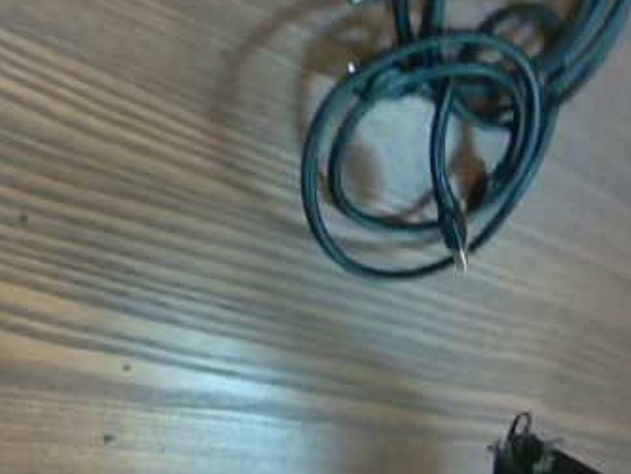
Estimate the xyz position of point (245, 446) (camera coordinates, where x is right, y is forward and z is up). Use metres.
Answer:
(-0.040, 0.342, -0.117)

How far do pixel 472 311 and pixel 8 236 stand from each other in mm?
257

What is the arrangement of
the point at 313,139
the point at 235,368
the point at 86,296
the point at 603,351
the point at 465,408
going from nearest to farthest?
the point at 313,139 → the point at 86,296 → the point at 235,368 → the point at 465,408 → the point at 603,351

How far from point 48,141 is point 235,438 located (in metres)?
0.197

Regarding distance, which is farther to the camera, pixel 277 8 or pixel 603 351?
pixel 603 351

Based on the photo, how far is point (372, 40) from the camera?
260mm

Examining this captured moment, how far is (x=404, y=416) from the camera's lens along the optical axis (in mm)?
391

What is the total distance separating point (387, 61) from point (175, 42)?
7.8 cm

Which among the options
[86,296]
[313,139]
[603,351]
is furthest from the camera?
[603,351]

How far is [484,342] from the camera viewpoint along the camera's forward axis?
1.273 ft

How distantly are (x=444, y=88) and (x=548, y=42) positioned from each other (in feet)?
0.249

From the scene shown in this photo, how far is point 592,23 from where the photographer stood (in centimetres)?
29.1

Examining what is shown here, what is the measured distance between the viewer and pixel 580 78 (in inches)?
11.94

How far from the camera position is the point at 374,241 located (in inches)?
12.28

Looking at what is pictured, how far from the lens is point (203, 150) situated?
0.248 metres

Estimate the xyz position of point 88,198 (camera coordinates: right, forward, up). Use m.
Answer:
(-0.090, 0.234, 0.016)

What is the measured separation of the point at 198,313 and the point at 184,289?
0.017m

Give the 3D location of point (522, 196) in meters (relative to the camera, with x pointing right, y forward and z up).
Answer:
(0.105, 0.342, 0.021)

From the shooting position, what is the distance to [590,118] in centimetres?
33.6

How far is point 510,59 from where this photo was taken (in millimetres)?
261

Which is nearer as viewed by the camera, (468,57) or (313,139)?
(313,139)

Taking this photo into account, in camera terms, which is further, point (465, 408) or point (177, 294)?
point (465, 408)

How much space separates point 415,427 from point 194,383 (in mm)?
163
